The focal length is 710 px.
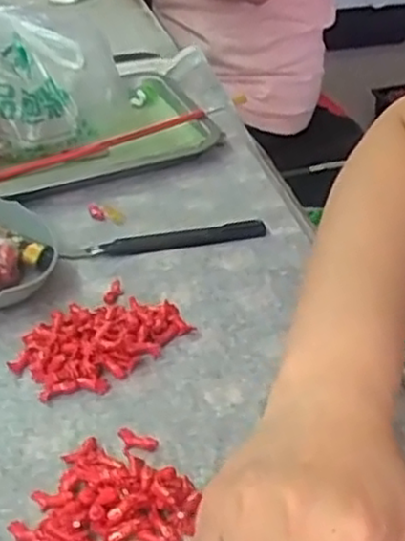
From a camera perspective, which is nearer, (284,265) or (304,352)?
(304,352)

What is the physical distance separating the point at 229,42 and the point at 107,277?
28.21 inches

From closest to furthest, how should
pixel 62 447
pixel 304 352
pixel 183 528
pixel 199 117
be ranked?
pixel 304 352
pixel 183 528
pixel 62 447
pixel 199 117

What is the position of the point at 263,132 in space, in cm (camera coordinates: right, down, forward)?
(10.2, -22.5, 123.1)

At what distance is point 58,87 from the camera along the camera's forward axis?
0.696 meters

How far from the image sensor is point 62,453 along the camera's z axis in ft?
1.278

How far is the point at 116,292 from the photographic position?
50.8cm

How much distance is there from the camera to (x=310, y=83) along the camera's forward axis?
121.5 centimetres

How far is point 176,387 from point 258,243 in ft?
0.541

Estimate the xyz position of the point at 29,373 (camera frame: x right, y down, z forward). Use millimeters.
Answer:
(-109, 65, 445)

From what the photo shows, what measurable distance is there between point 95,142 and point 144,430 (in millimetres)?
354

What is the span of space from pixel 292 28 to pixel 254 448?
99.9 cm

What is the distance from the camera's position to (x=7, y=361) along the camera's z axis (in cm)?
45.5

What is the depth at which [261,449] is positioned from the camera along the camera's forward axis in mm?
256

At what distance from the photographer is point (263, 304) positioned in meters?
0.488

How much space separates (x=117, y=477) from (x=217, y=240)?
249 millimetres

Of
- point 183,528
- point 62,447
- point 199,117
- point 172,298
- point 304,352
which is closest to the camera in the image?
point 304,352

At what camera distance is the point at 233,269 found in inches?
20.72

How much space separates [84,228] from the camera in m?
0.593

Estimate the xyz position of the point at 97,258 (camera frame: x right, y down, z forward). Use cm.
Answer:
(-7.9, -0.8, 54.6)

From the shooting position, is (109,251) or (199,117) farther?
(199,117)

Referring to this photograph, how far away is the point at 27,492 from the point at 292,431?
17.7 centimetres

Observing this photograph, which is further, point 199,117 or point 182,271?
point 199,117
